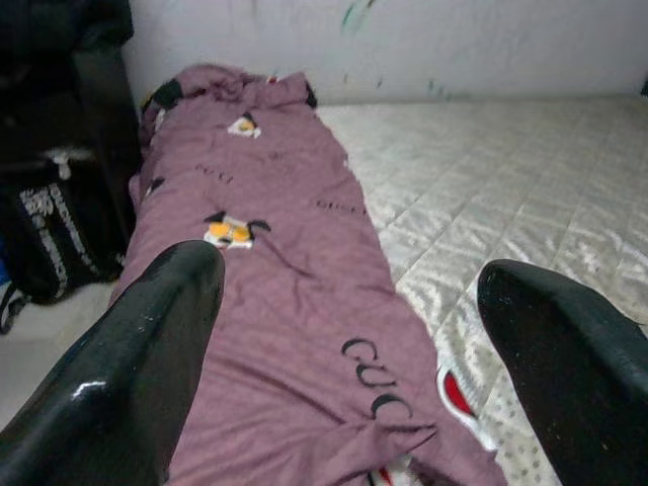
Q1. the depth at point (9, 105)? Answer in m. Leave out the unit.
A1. 0.878

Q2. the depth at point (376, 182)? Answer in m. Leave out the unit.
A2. 0.947

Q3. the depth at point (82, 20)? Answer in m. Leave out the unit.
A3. 0.820

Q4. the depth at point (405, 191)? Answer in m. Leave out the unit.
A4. 0.913

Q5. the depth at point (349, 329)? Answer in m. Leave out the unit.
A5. 0.542

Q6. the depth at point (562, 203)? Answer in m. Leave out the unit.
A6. 0.890

